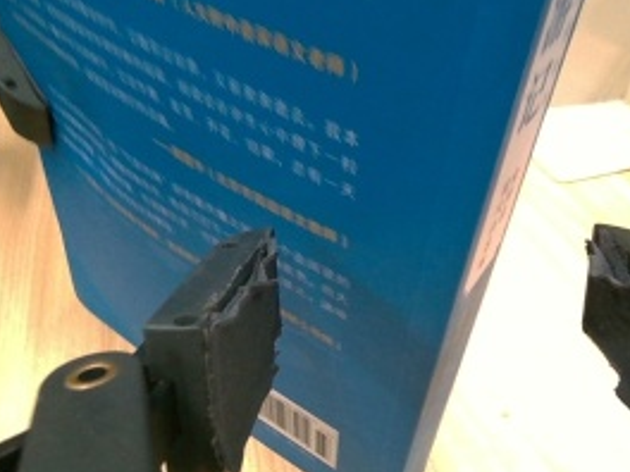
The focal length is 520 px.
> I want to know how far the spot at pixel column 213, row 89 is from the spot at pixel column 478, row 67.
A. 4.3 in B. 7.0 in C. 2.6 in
C
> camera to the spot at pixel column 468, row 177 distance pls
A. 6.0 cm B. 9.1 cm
B
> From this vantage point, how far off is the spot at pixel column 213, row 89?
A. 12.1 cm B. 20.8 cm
A
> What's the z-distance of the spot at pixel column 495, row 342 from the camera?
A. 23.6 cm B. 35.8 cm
A
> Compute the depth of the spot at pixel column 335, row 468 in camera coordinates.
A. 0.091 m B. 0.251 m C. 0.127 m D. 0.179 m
D
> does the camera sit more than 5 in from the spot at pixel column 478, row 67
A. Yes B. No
B
